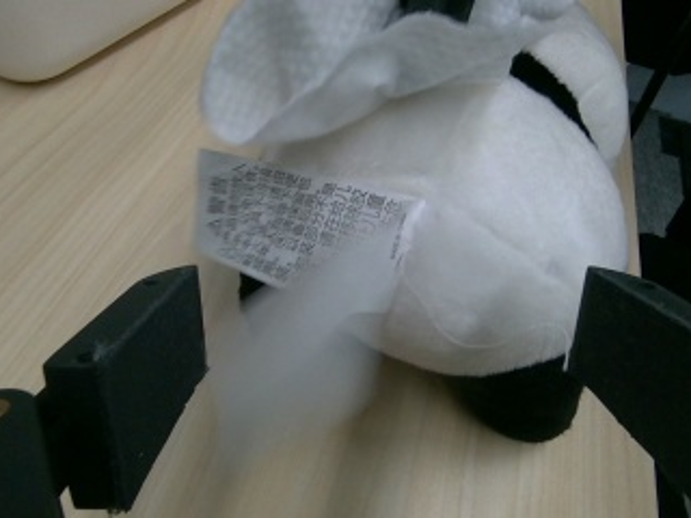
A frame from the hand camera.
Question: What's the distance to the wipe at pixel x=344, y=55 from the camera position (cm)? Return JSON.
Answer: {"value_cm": 11.6}

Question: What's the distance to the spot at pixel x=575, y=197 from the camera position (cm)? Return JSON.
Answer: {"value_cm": 14.7}

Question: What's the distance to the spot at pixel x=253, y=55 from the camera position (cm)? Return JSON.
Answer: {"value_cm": 12.1}

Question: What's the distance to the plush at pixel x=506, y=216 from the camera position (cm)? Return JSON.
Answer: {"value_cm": 13.7}

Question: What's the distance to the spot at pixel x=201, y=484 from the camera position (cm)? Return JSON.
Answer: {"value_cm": 19.2}

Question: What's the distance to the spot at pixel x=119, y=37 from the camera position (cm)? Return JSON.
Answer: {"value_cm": 33.7}

